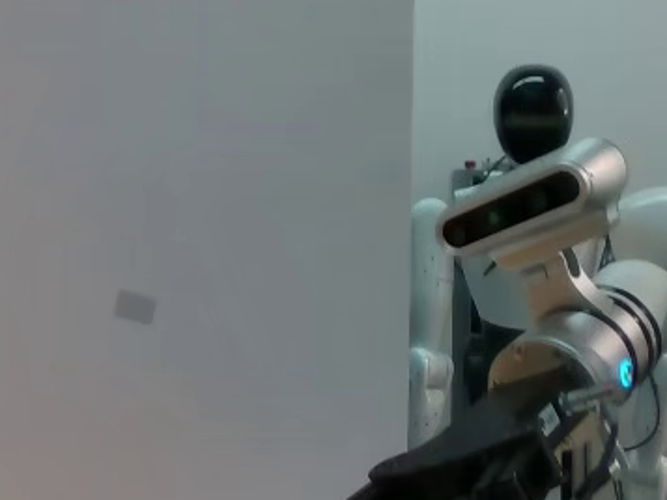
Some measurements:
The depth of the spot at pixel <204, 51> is 0.84 m.
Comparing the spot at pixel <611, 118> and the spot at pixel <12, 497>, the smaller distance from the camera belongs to the spot at pixel <12, 497>.
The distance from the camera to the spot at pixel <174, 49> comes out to 0.84 m.
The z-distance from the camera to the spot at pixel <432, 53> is 2.65 m.
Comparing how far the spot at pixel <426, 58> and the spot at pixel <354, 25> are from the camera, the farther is the spot at pixel <426, 58>.
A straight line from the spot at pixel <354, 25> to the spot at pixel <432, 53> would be 1.86 m long.
